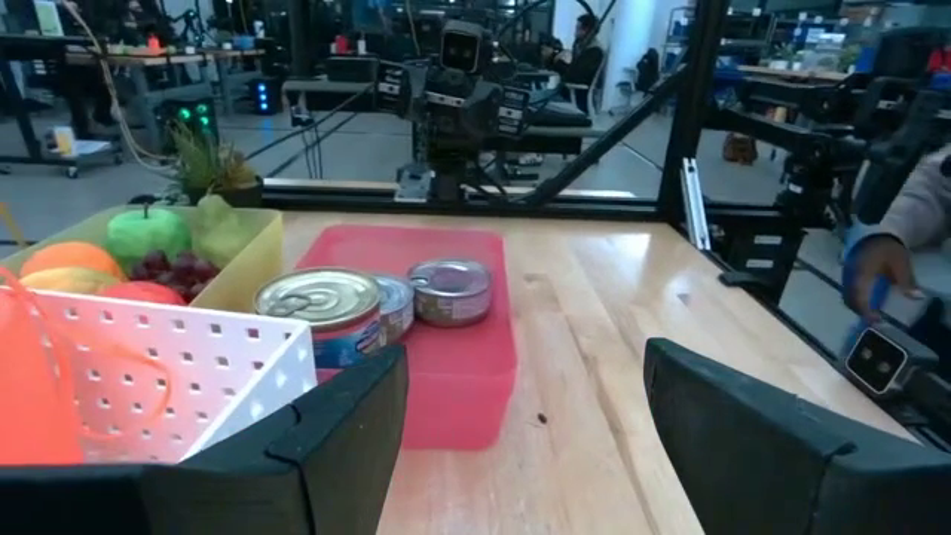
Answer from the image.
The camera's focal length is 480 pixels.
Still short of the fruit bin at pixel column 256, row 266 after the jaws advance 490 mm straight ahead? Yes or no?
No
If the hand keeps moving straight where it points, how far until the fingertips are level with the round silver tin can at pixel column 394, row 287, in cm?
About 32.4 cm
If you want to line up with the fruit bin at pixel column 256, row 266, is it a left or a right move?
Left
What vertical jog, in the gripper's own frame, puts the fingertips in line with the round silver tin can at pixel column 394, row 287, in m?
Down by 0.112 m
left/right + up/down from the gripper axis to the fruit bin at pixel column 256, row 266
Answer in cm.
Left by 23.1 cm / down by 10.1 cm
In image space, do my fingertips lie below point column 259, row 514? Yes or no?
No
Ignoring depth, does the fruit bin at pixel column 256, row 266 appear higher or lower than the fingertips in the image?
Higher
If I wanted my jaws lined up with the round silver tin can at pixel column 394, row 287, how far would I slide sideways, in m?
Left by 0.091 m
